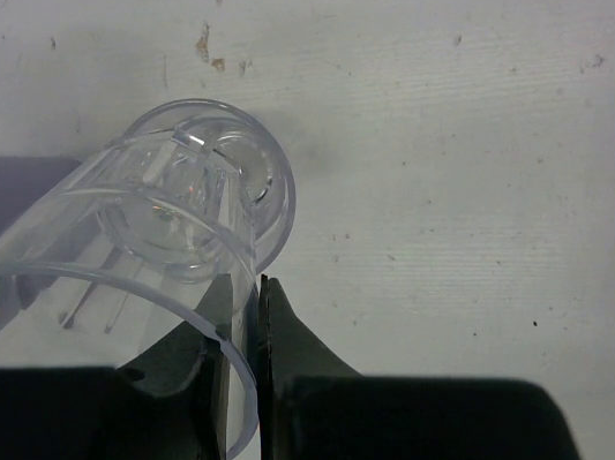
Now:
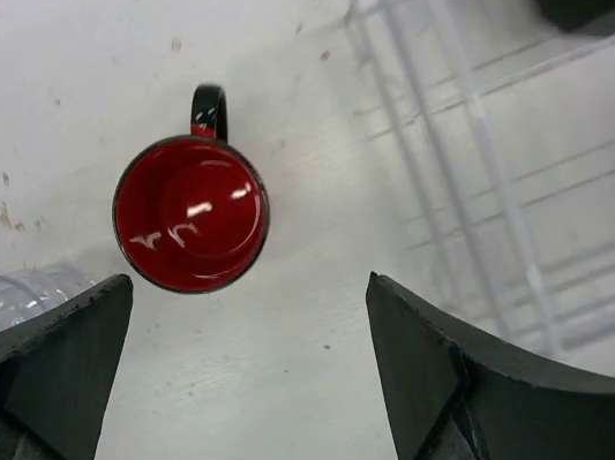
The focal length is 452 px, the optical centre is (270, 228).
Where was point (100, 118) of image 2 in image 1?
out of view
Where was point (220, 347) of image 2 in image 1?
[408, 280]
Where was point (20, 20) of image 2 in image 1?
out of view
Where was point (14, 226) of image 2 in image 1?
[211, 60]
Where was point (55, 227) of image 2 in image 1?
[263, 78]
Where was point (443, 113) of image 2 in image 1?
out of view
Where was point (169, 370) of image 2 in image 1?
[338, 286]
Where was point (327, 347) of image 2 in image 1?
[528, 318]
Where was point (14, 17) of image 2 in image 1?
out of view
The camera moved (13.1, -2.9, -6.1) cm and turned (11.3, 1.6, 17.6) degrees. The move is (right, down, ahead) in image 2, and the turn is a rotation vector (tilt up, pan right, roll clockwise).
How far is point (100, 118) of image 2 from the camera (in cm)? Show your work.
Match in image 1: out of view, so can't triangulate
Depth by eye ≈ 33.0 cm
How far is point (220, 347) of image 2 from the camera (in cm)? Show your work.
Match in image 1: (408, 280)
Lens distortion: small
With the camera's turn undone = (408, 280) rotated by (-11.3, -1.6, -17.6) degrees = (422, 327)
Disparity in x = 422 − 220 = 202 px
Pixels from centre = 422 − 270 = 152 px
Depth = (focal length × move right − pixels from centre × move ahead) ÷ disparity = (452 × 13.1 − 152 × (-6.1)) ÷ 202 = (5921.2 − (-927.2)) ÷ 202 = 6848.4 ÷ 202 = 33.9 cm
